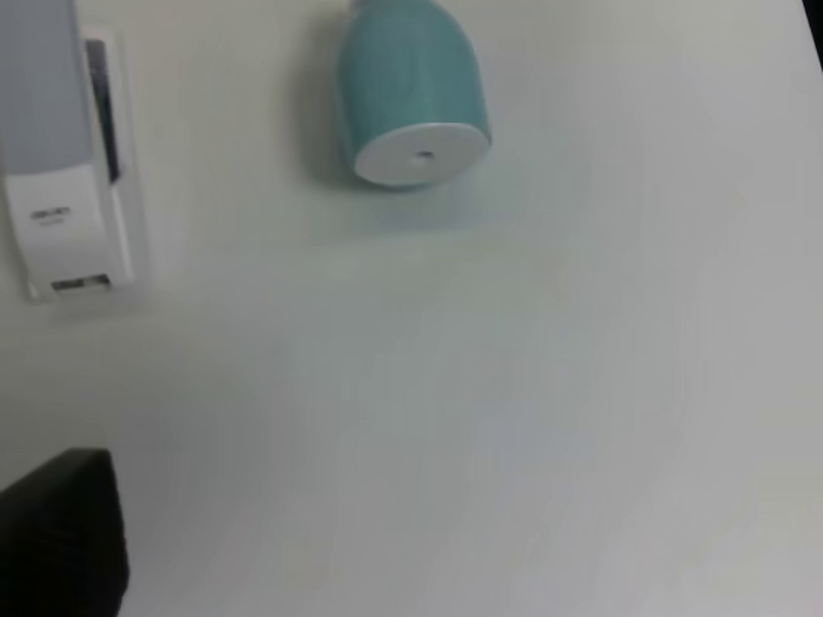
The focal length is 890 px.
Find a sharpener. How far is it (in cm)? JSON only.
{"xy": [407, 82], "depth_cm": 35.0}
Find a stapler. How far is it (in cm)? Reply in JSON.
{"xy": [59, 127], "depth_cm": 35.5}
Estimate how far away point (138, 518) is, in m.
0.383
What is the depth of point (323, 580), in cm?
38.1
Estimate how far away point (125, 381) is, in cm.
39.8
